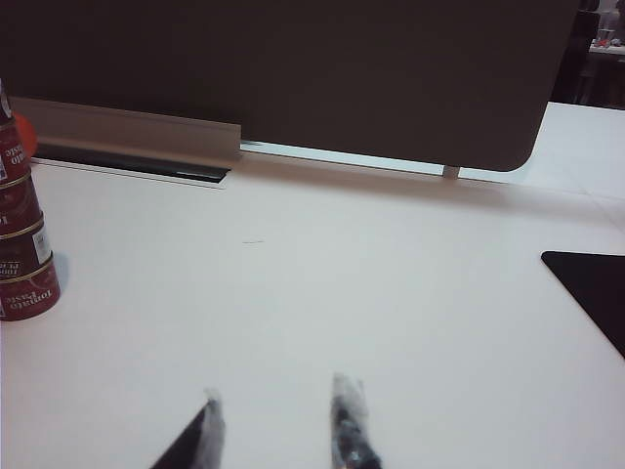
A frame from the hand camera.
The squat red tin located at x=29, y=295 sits 0.316 m from the gripper's fingertips.
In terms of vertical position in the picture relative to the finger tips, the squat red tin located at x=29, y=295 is further up.
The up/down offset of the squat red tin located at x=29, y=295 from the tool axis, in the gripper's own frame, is 0.133 m down.
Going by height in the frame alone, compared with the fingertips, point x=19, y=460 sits lower.
